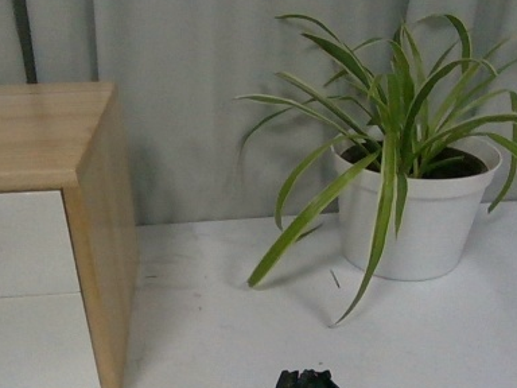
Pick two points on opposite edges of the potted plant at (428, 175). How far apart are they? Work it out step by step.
True span ≈ 28.0 cm
Edge pixels: (427, 17), (429, 277)
Apparent span = sqrt((429 - 427)^2 + (277 - 17)^2) = 260 px
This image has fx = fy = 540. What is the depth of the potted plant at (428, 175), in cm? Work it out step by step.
Distance from the camera = focal length * true span / apparent span = 540 * 28.0 / 260 = 58.2 cm
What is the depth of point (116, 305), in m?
0.448
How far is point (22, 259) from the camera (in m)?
0.357
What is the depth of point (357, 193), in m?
0.556
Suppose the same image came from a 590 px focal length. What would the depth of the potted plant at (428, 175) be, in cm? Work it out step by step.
Distance from the camera = focal length * true span / apparent span = 590 * 28.0 / 260 = 63.5 cm
